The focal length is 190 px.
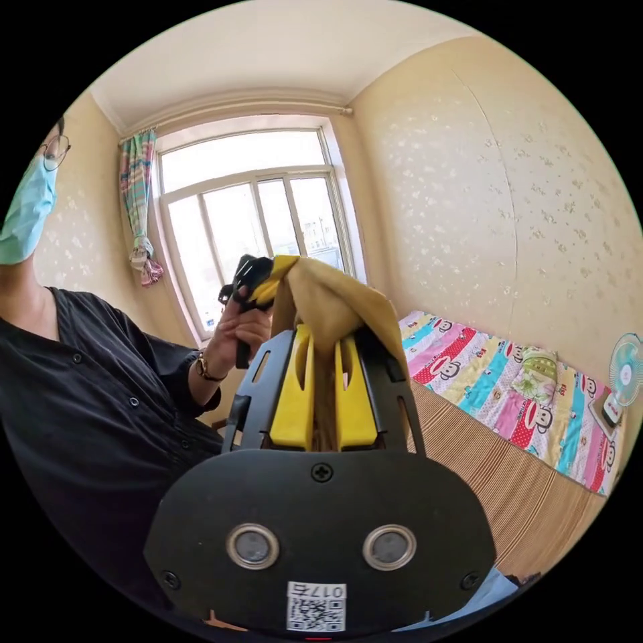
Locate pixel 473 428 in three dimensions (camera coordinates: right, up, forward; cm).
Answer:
(85.9, -55.4, 72.9)

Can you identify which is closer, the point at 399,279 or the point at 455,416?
the point at 455,416

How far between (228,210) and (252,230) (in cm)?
37.0

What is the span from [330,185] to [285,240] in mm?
998

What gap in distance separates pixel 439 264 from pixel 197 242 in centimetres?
262.7

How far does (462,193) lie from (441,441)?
1.915 meters

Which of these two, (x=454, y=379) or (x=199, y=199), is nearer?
(x=454, y=379)

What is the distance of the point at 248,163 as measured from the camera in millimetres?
1590

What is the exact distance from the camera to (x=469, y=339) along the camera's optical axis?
139.2cm

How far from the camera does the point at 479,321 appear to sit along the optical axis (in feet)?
4.717

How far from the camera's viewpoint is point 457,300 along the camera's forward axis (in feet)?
5.323

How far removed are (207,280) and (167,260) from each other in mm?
526

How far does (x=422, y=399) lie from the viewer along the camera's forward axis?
1.045m

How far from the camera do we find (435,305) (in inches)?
75.18

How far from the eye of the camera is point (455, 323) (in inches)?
66.27

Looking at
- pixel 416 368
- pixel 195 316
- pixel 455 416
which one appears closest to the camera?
pixel 455 416

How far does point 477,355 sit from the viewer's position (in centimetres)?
119.6

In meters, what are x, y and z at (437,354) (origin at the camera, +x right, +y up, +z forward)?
(1.010, -0.228, 1.389)

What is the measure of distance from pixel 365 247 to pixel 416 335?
1271mm

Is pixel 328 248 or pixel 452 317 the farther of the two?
pixel 328 248

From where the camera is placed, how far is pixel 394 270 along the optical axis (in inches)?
90.20

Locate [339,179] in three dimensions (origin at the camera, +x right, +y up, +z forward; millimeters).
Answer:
(288, 1910, 1992)

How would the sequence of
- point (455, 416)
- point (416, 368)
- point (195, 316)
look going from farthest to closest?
point (195, 316) → point (416, 368) → point (455, 416)
